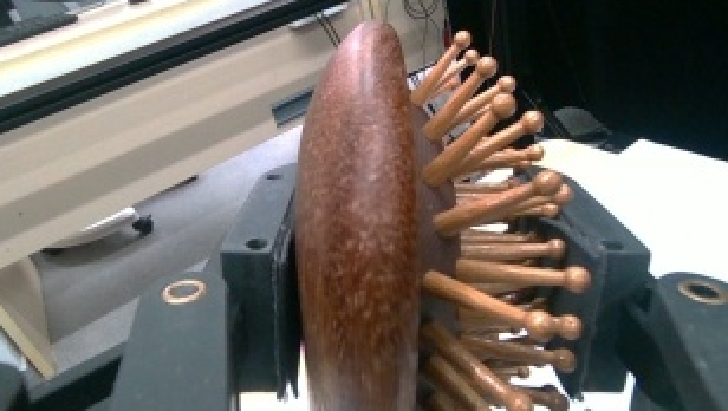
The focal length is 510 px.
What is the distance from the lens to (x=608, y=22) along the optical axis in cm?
126.2

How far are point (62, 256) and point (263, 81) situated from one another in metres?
1.031

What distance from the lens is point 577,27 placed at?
4.449 feet

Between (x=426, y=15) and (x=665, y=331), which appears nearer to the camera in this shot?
(x=665, y=331)

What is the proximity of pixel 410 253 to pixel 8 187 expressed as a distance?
1.310 meters

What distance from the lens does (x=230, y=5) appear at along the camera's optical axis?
3.848 ft

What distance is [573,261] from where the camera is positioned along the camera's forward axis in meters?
0.085

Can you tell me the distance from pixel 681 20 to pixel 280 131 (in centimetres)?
101.7

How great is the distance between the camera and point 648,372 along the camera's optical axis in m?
0.073

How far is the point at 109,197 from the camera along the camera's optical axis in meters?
1.247

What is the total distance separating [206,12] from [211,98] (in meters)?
0.216

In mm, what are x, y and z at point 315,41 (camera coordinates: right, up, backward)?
(-132, 446, -1368)

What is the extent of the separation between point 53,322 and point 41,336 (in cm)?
11.3

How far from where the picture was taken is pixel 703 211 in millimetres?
384

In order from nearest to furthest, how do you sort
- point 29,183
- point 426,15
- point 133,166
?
1. point 29,183
2. point 133,166
3. point 426,15

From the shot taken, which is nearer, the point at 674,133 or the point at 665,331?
the point at 665,331

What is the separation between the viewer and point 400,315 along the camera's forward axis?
0.065 meters

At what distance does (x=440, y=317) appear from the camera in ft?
0.278

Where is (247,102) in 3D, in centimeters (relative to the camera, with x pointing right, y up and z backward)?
(-31.0, 27.3, -134.2)

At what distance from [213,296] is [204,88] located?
4.224 ft

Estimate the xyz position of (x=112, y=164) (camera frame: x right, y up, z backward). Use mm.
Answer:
(-604, 100, -1217)

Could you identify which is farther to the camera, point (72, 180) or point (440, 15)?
point (440, 15)

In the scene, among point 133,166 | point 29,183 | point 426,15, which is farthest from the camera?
point 426,15
